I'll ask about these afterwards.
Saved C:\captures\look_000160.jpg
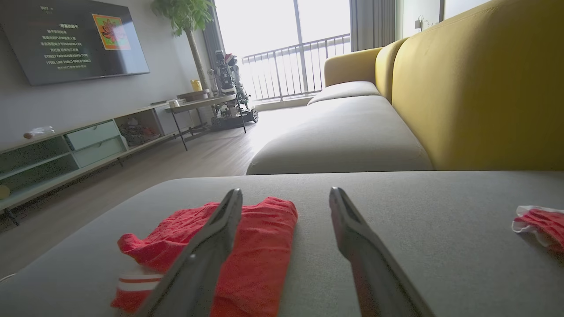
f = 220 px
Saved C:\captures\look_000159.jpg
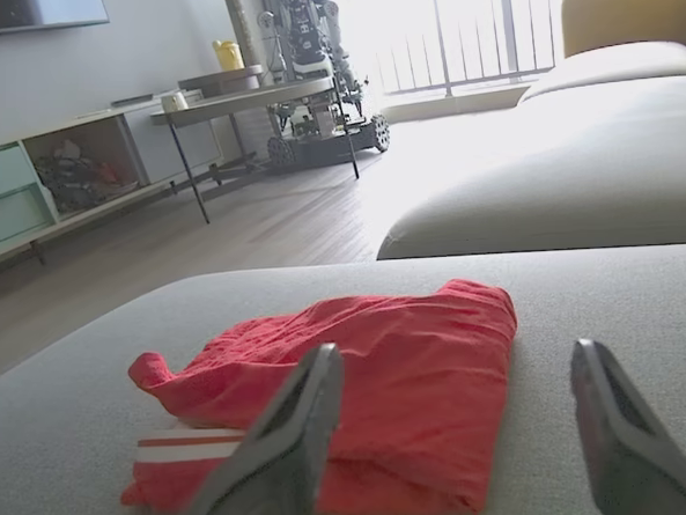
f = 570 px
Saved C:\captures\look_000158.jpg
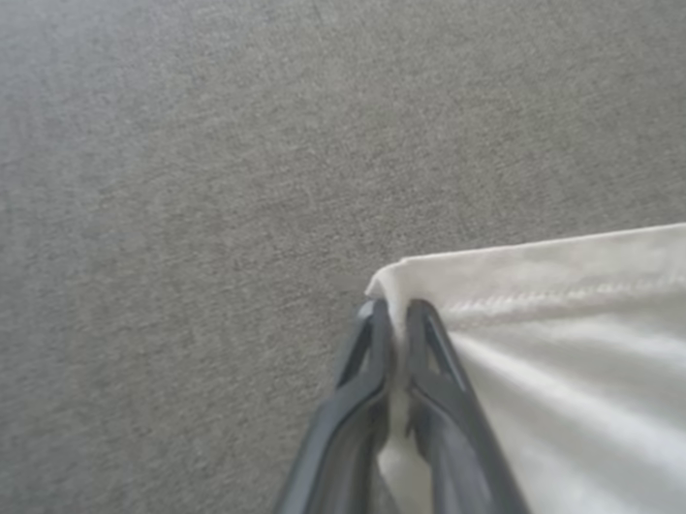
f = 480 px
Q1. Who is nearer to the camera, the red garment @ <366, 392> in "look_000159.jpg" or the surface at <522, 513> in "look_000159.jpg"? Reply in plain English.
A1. The surface at <522, 513> in "look_000159.jpg" is the nearer one.

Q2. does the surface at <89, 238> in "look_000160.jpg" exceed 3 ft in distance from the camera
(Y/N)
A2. N

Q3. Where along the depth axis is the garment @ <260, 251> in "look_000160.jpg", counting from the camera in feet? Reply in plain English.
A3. It's 0.8 ft away.

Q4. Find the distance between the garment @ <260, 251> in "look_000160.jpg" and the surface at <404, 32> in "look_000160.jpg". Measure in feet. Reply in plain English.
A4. Roughly 9.2 ft.

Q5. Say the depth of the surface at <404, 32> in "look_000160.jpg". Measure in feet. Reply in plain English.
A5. 7.4 ft or so.

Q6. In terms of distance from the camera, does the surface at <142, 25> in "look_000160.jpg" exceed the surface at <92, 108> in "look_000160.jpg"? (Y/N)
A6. Y

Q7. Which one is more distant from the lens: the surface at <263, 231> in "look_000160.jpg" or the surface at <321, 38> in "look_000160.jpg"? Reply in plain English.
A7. The farther one is the surface at <321, 38> in "look_000160.jpg".

